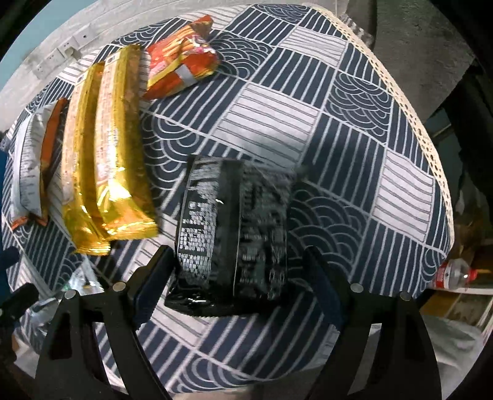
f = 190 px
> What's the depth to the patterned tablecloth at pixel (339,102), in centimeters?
~15.0 centimeters
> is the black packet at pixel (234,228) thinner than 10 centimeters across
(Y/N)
Y
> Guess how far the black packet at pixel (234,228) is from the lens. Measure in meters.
~0.102 meters
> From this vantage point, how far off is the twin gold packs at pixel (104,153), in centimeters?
~11.1 centimeters
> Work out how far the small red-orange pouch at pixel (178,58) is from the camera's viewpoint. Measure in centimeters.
~12.1 centimeters
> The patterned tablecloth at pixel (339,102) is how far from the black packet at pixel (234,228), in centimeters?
~15.7 centimeters
